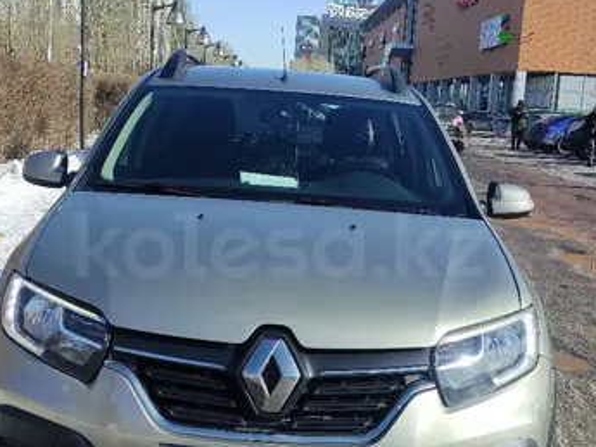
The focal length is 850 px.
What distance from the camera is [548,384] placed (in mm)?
2657

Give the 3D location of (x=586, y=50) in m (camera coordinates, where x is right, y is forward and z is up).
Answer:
(18.91, 56.81, 11.31)

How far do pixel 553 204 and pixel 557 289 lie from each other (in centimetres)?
757

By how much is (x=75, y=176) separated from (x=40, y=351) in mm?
1271

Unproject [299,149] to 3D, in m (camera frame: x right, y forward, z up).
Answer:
(0.01, 3.79, 0.33)

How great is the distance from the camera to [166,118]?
3.87 m

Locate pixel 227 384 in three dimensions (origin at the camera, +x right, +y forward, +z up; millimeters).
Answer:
(-193, 2316, -438)

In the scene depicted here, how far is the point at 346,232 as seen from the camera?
303 centimetres

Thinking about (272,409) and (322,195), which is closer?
(272,409)

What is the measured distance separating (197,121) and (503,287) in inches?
66.6

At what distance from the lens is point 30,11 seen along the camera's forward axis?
121ft

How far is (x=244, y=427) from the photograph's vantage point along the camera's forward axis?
2.29 meters

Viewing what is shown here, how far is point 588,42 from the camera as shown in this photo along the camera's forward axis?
56.8m

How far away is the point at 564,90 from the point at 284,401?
190 feet

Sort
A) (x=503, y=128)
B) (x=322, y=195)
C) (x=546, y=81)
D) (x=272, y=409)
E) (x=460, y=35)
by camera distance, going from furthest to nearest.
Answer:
(x=460, y=35), (x=546, y=81), (x=503, y=128), (x=322, y=195), (x=272, y=409)

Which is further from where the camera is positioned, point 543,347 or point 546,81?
point 546,81

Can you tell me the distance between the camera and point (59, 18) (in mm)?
45080

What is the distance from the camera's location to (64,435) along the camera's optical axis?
7.67ft

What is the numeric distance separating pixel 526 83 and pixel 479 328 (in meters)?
58.2

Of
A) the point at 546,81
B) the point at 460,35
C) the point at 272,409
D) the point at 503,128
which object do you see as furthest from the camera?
the point at 460,35

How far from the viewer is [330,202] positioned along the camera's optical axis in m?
3.40

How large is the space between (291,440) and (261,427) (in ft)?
0.29

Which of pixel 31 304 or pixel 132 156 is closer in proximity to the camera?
pixel 31 304
